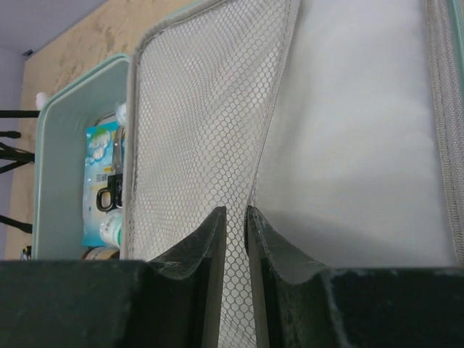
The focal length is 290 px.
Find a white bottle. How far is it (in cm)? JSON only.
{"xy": [112, 224], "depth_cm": 32.2}
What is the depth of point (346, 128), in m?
0.183
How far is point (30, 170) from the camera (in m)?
0.615
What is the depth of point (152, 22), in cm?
39.9
